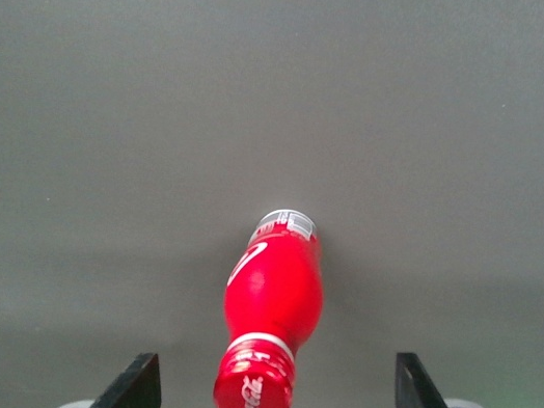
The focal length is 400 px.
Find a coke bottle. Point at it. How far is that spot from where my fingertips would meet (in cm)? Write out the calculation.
Where the fingertips would meet: pixel (273, 360), depth ≈ 15.5 cm
Coke bottle: pixel (274, 284), depth ≈ 19.9 cm
Forward = object depth - fingertip depth = 19.9 - 15.5 = 4.4 cm
Right of the fingertips ≈ -0.2 cm
Down from the fingertips ≈ -2.2 cm
Distance = √(forward² + right² + down²) = √(4.4² + (-0.2)² + (-2.2)²) = 4.9 cm
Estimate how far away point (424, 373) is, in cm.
11.7
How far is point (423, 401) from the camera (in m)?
0.103
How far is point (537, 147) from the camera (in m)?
0.306
